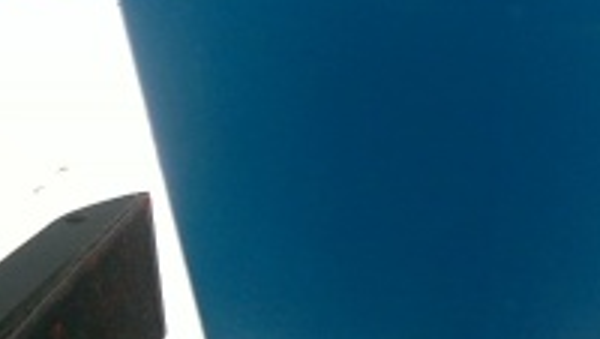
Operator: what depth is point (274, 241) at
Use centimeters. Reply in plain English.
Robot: Point (274, 241) sits about 5.3 cm away.
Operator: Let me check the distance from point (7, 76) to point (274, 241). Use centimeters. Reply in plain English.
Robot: 28.0 cm or so.
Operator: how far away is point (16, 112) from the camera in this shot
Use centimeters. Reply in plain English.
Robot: Depth: 27.5 cm.
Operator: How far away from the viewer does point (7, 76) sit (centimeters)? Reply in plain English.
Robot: Roughly 30.0 cm from the viewpoint.
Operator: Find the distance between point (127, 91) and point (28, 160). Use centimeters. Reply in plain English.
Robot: They're about 5.0 cm apart.
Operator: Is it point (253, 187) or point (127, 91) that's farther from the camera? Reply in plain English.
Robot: Point (127, 91) is deeper.
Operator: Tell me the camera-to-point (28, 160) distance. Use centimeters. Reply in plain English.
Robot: About 24.6 cm.
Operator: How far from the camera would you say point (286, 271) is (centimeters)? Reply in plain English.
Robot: 5.4 cm or so.
